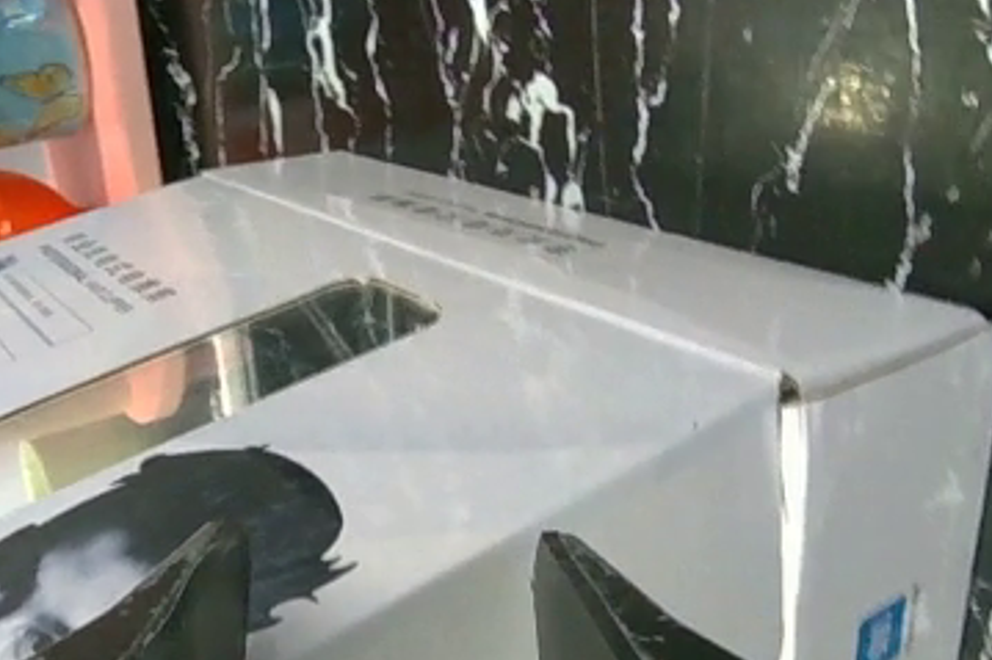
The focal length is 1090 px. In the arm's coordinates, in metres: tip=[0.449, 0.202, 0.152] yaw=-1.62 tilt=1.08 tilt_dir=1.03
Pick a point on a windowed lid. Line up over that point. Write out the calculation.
Windowed lid: pixel (335, 404)
Where the gripper would land: (772, 396)
Error right in the picture: about -0.058 m
Error up in the picture: about -0.011 m
Picture right, in the arm's axes = (cos(yaw), sin(yaw)) = (cos(-1.62), sin(-1.62)) = (-0.049, -0.999)
Picture up, in the arm's axes = (-sin(yaw), cos(yaw)) = (0.999, -0.049)
Move = error right * picture right + error up * picture up = -0.058 * (-0.049, -0.999) + (-0.011) * (0.999, -0.049) = (-0.008, 0.058) m
Target = tip + move = (0.449, 0.202) + (-0.008, 0.058) = (0.441, 0.260) m
Distance to move = sqrt((-0.008)^2 + 0.058^2) = 0.059 m
Already lined up (within 0.02 m)? 0.059 >= 0.02, so no
